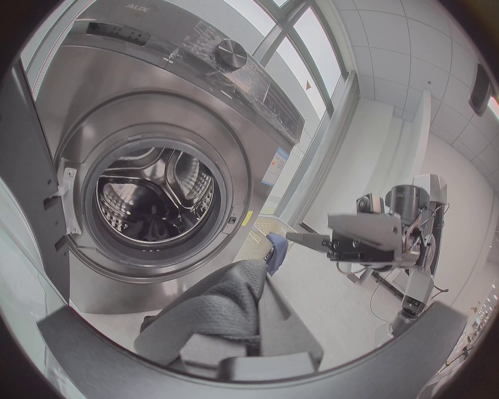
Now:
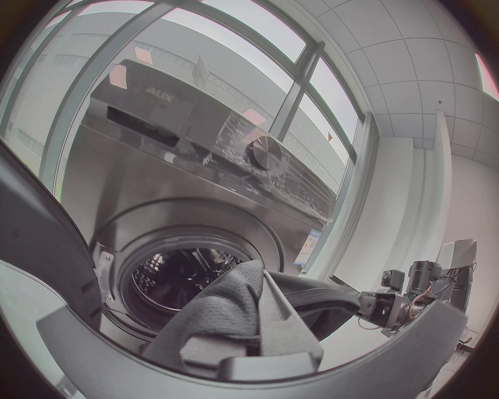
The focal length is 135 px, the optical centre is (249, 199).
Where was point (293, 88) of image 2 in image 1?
[273, 31]
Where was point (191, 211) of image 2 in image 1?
[155, 106]
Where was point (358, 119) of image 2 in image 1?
[340, 75]
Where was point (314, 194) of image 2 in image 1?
[281, 108]
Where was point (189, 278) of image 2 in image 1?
[162, 218]
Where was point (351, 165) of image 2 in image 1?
[327, 117]
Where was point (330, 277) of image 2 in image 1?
[300, 224]
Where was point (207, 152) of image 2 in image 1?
[174, 47]
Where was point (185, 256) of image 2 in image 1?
[156, 193]
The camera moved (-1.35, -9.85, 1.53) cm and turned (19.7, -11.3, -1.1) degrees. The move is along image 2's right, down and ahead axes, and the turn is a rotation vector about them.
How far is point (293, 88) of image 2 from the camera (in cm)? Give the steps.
Match in image 1: (273, 31)
Lens distortion: too large to triangulate
Estimated depth ~ 103.3 cm
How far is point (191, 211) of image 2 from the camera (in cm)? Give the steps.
Match in image 1: (155, 106)
Lens distortion: too large to triangulate
Estimated depth ~ 20.2 cm
